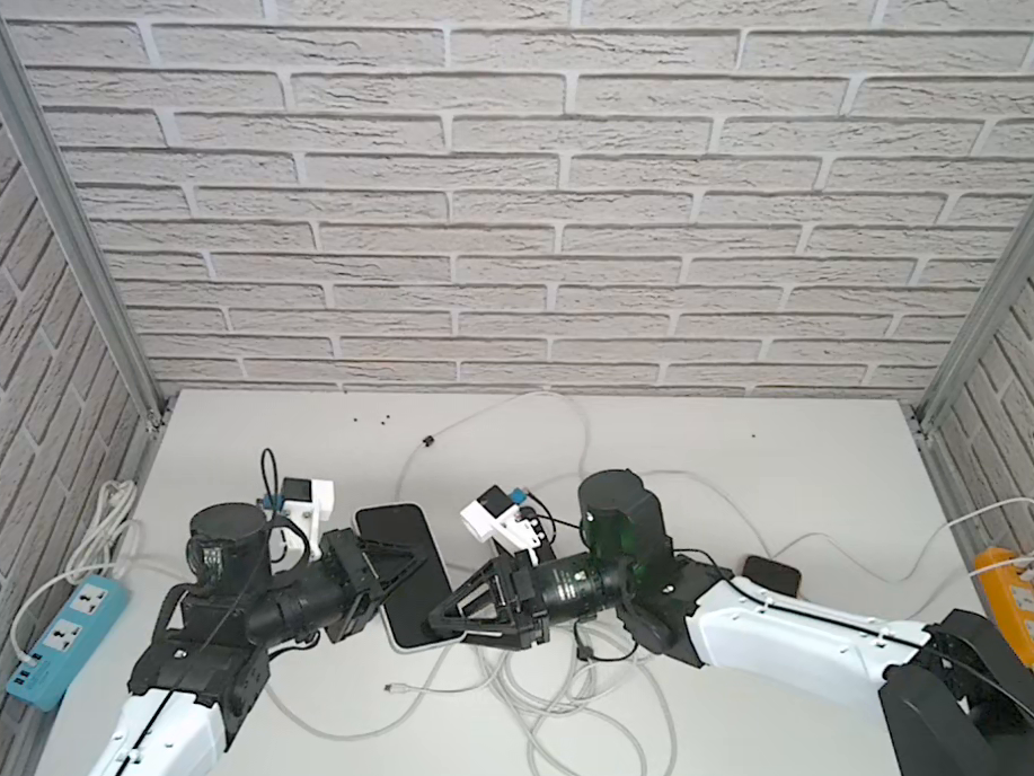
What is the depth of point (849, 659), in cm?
53.7
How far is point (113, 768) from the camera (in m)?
0.502
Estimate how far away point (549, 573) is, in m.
0.728
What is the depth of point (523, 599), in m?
0.698
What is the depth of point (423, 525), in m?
0.787
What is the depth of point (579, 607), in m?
0.725
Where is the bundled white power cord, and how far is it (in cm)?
(105, 546), 108.7 cm
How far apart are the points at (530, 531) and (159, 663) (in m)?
0.343
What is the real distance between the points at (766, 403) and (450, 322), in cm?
49.8
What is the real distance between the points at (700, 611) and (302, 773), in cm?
51.6
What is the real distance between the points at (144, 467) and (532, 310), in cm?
61.3
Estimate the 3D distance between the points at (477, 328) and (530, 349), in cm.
8.3
